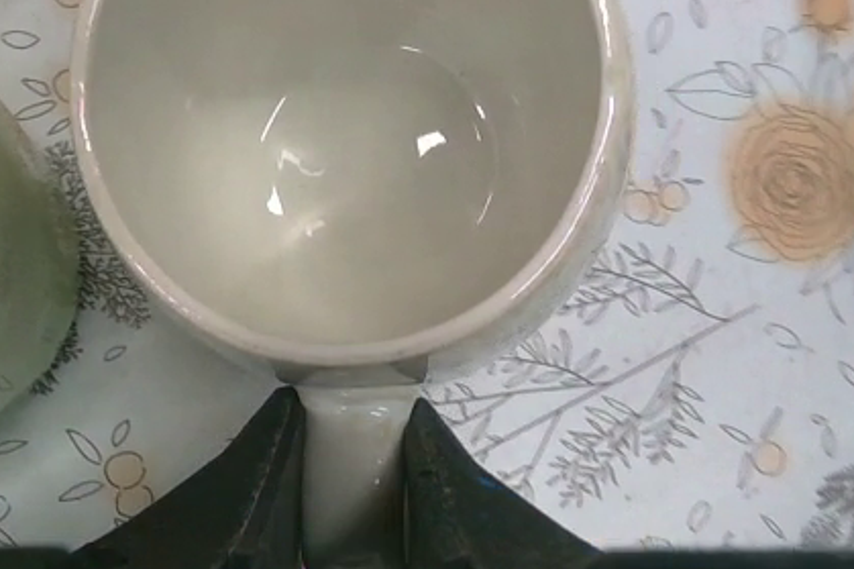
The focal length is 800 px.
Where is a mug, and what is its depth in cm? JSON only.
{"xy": [353, 66], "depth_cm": 14.9}
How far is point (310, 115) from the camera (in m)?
0.151
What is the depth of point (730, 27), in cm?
22.2
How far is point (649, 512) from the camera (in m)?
0.210
